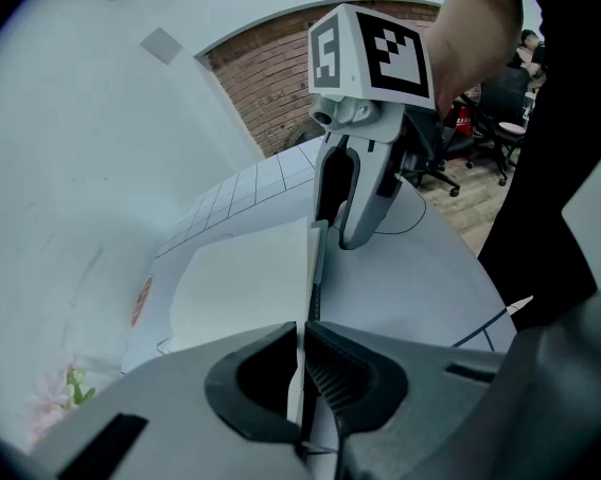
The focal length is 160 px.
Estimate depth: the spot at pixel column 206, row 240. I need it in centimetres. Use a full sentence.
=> From the lens, the spot at pixel column 206, row 240 is about 30.2 cm away.
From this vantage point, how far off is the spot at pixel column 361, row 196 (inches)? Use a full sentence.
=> The range from the camera to the spot at pixel column 361, row 196 is 4.9 in.
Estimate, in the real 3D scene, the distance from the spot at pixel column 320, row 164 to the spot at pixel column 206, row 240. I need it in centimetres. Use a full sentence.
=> The actual distance between the spot at pixel column 320, row 164 and the spot at pixel column 206, row 240 is close to 26.8 cm.
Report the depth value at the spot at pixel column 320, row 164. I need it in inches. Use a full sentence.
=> Looking through the camera, the spot at pixel column 320, row 164 is about 6.8 in away.
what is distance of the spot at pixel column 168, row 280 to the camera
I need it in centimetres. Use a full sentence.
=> Looking through the camera, the spot at pixel column 168, row 280 is about 27.2 cm away.
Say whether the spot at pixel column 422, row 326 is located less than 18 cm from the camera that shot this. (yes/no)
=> Yes.
